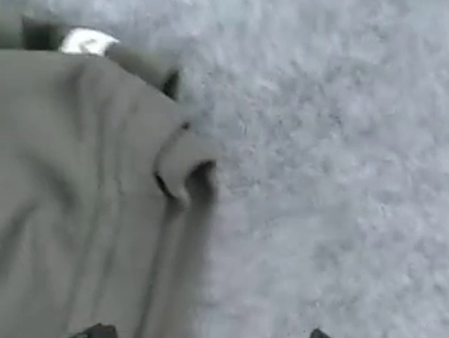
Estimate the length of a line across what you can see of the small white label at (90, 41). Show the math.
Real size: about 1.5 cm
Edges: (63, 40), (118, 43)
Apparent size = sqrt((118 - 63)^2 + (43 - 40)^2) = 55 px
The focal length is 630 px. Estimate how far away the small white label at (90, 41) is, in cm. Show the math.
Distance = focal length * real size / apparent size = 630 * 1.5 / 55 = 17.2 cm
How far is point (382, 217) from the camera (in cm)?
19.0
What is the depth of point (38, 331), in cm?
17.9
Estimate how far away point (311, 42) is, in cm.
17.9
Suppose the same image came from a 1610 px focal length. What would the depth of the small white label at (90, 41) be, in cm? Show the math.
Distance = focal length * real size / apparent size = 1610 * 1.5 / 55 = 43.9 cm
